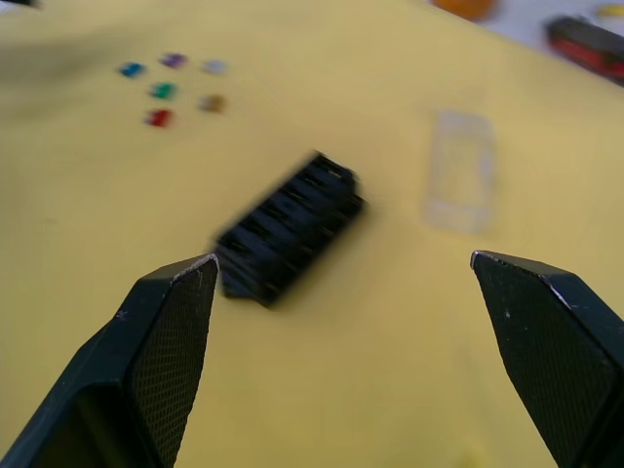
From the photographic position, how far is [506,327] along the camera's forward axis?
8.7cm

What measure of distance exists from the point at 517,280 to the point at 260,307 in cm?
14.6

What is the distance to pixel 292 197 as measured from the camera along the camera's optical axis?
8.66 inches

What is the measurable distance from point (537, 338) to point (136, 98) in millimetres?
333

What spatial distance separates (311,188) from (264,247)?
48mm

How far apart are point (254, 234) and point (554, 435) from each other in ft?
0.52

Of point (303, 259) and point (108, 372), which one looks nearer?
point (108, 372)

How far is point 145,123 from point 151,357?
27.7 cm

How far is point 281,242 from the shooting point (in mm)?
202

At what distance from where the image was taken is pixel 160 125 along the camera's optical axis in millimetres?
294

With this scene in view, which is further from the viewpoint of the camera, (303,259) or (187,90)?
(187,90)

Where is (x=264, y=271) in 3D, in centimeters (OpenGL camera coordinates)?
(-2.3, -1.9, -19.2)

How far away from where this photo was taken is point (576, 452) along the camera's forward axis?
0.06 m

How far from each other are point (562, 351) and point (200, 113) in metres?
0.30

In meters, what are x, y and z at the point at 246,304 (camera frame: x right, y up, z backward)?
(-0.035, -0.038, -0.206)

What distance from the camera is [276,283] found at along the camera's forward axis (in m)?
0.20

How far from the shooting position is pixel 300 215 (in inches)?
8.36

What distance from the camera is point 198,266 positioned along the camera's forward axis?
0.09 meters

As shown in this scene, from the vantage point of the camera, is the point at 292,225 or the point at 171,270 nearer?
the point at 171,270

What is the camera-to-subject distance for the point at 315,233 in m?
0.21

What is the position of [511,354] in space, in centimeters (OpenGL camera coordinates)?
(4.5, -2.7, -8.5)

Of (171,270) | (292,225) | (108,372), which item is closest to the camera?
(108,372)

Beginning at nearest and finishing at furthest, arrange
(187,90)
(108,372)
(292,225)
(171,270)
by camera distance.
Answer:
(108,372) < (171,270) < (292,225) < (187,90)
